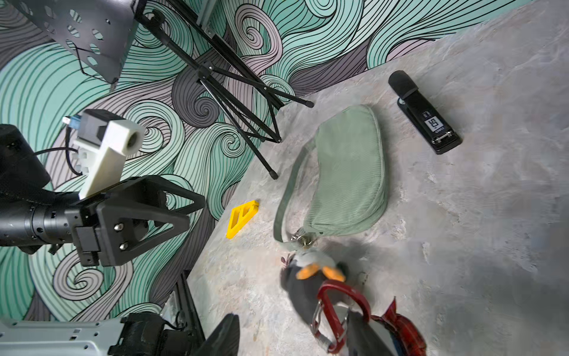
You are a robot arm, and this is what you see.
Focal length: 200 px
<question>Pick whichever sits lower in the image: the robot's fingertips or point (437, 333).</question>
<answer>point (437, 333)</answer>
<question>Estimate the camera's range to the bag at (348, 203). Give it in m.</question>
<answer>approx. 0.331 m</answer>
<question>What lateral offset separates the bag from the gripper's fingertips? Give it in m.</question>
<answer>right: 0.096 m</answer>
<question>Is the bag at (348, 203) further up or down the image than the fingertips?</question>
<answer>up</answer>
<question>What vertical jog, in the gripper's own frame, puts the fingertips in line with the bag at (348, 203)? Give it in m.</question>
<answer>down: 0.098 m</answer>
